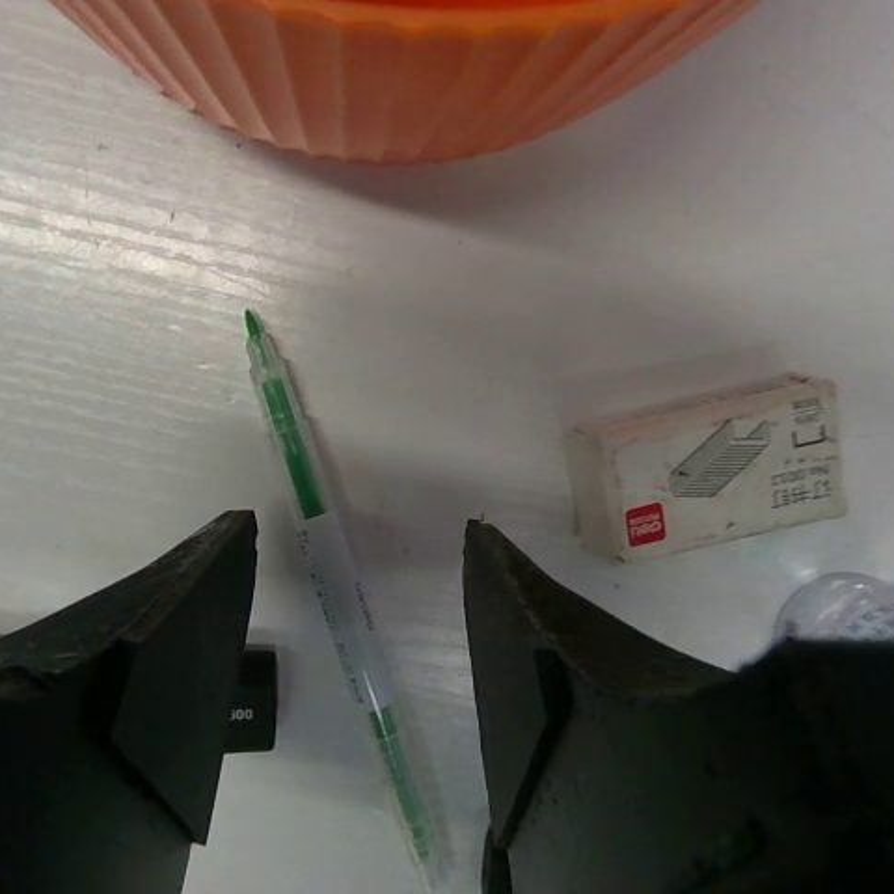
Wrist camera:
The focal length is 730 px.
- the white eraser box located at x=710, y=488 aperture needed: 3.1 centimeters
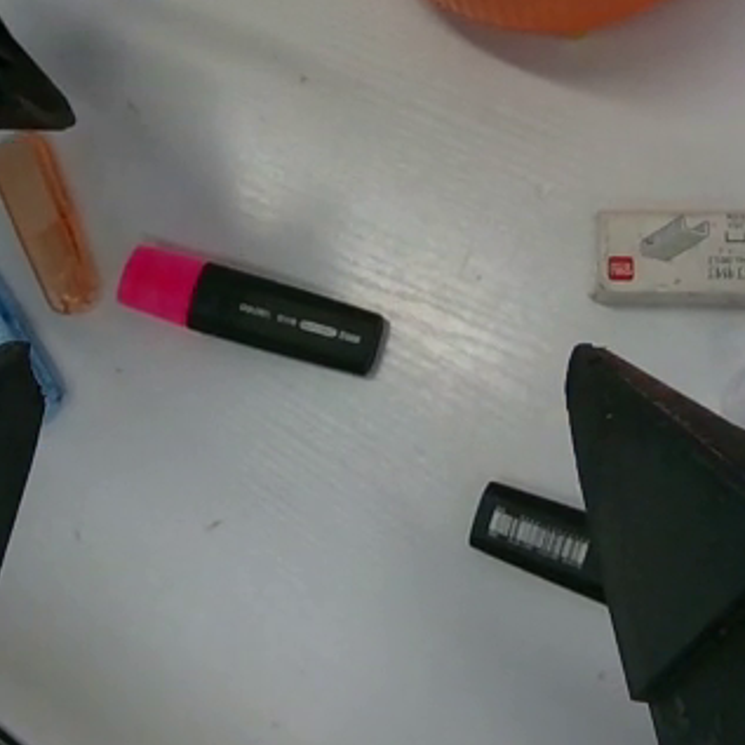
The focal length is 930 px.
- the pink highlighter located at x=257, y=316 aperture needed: 2.6 centimeters
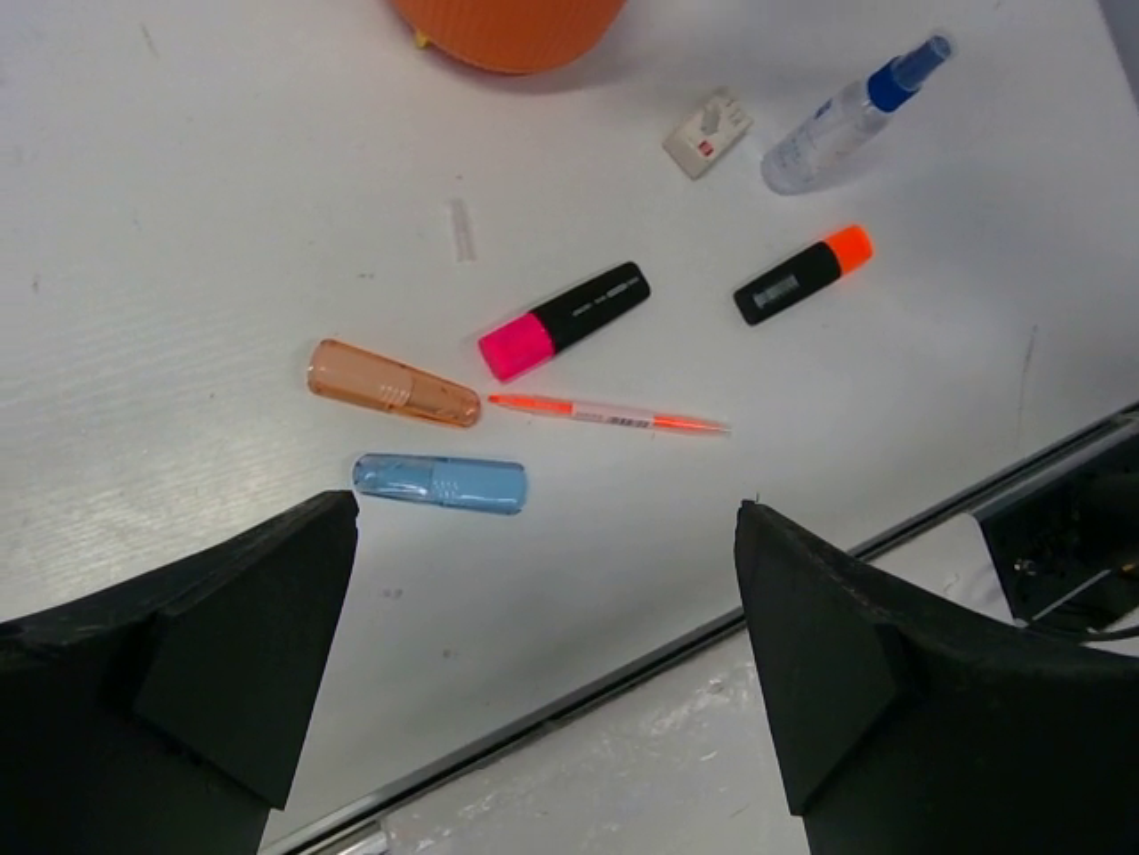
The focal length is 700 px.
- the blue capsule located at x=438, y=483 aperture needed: 2.5 centimeters
